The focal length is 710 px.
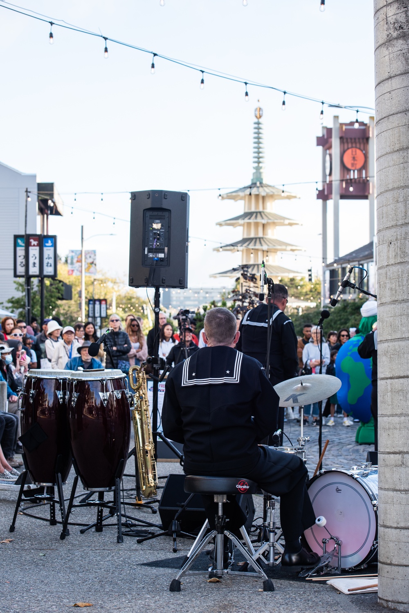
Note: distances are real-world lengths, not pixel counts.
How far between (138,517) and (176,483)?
0.80 meters

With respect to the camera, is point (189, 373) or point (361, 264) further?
point (361, 264)

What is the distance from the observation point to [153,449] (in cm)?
731

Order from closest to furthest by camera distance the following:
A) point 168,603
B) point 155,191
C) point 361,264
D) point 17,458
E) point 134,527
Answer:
point 168,603
point 134,527
point 155,191
point 17,458
point 361,264

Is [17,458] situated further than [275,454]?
Yes

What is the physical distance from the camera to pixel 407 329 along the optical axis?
4086 millimetres

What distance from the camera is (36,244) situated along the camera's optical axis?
26891mm

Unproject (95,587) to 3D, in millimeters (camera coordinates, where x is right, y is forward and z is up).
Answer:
(-695, 4539, -1791)

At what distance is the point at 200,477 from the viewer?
4488 millimetres

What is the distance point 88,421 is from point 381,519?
8.73 feet

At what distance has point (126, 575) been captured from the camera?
4.79 meters

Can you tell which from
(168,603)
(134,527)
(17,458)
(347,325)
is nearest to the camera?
(168,603)

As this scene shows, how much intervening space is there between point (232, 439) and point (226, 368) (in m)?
0.45

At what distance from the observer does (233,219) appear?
5978cm

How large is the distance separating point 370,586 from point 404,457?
95 centimetres

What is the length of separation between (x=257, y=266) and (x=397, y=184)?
51.4 m

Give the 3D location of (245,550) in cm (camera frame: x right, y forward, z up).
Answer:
(26, 452, -155)

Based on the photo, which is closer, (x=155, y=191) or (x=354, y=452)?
(x=155, y=191)

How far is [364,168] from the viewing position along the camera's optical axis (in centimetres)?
5206

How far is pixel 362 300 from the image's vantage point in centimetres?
3488

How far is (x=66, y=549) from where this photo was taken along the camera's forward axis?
552 centimetres

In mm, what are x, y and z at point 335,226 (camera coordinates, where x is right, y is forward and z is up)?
(9603, 52125, 5888)

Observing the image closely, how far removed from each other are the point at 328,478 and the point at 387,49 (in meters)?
2.87
